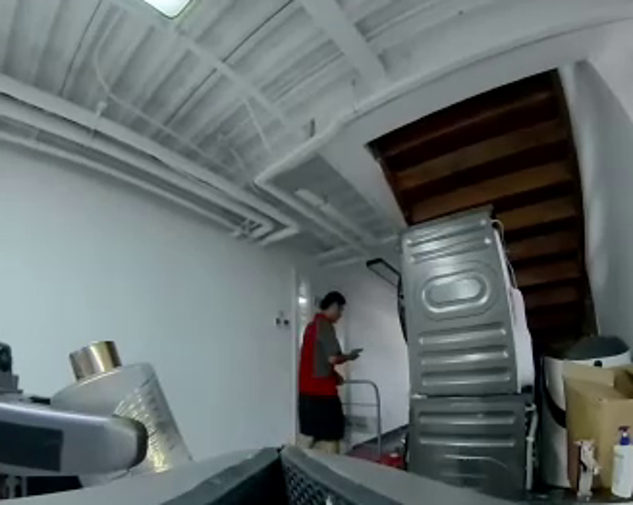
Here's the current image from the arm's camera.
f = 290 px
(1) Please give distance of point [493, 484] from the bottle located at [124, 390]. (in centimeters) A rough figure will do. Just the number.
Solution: 138
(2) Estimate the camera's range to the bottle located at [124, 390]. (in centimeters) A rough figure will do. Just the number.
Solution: 12
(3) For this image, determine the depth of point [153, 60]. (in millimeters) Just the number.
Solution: 1379
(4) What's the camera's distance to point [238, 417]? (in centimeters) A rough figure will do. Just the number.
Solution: 195
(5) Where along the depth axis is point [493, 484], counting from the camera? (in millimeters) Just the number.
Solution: 858
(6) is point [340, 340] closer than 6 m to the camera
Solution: Yes
